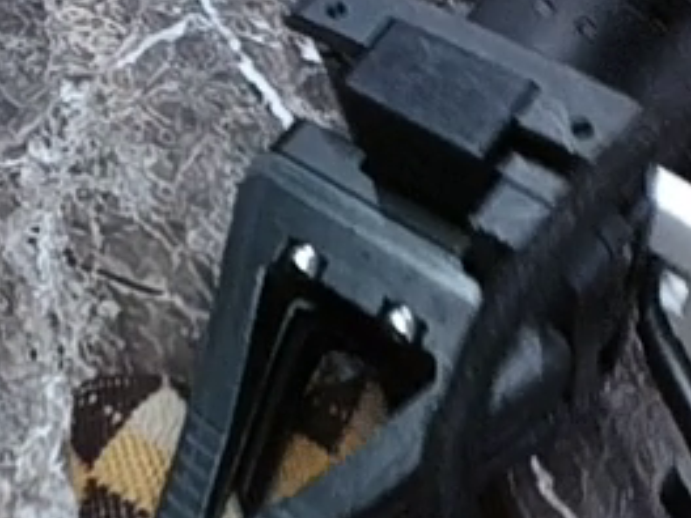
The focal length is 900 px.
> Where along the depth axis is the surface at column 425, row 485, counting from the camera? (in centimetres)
It's about 13.5cm away.
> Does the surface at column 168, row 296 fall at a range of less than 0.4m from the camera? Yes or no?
Yes.
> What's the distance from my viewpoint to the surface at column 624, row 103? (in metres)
About 0.124m.
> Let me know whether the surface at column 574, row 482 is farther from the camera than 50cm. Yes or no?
No.
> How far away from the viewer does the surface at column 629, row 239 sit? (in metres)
Depth: 0.133m.
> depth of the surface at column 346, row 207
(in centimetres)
It's about 15.1cm away.
